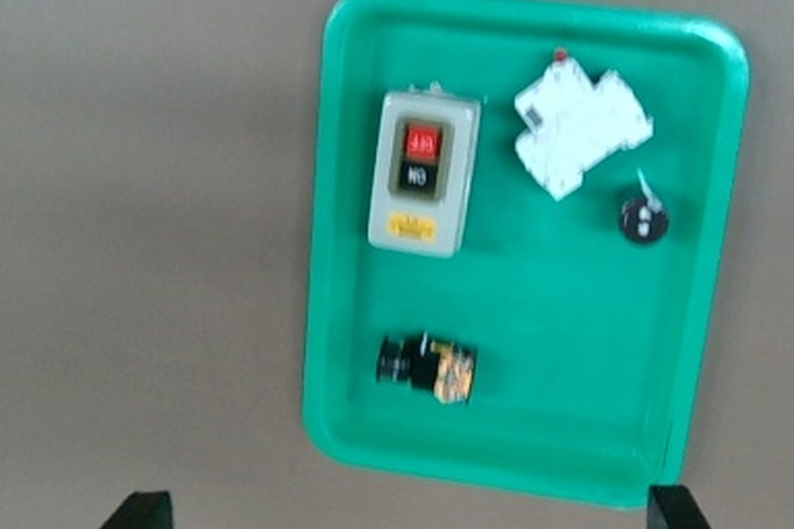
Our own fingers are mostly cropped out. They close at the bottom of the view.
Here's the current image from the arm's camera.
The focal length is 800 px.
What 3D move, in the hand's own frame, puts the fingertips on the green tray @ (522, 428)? 50 millimetres right, 136 millimetres down, 399 millimetres forward.
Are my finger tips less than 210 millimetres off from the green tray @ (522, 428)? No.
